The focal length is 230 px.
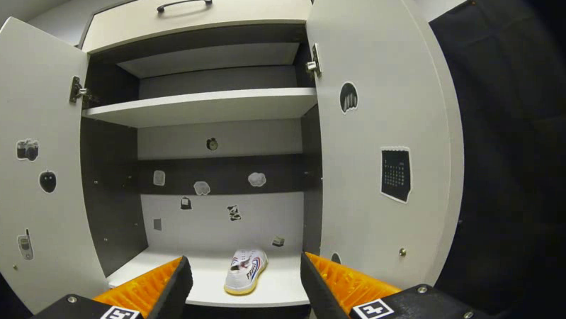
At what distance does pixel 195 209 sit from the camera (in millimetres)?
540

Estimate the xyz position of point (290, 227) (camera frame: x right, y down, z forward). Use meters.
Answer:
(0.027, 0.213, 0.599)

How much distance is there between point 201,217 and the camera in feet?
1.786

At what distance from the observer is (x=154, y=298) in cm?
8.0

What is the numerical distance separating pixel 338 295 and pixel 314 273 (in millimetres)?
24

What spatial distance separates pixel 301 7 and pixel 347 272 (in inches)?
16.41

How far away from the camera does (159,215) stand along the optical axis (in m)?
0.518

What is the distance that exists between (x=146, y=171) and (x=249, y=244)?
0.359 meters

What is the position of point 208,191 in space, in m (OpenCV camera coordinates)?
(-0.187, 0.095, 0.548)

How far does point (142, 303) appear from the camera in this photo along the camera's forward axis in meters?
0.072

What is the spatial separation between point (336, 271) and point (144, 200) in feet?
1.818

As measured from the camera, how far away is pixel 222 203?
1.815ft

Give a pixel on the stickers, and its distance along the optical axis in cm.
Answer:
(200, 187), 54.3 cm

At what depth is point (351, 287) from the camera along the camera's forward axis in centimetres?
10.0

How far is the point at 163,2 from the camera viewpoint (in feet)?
0.875
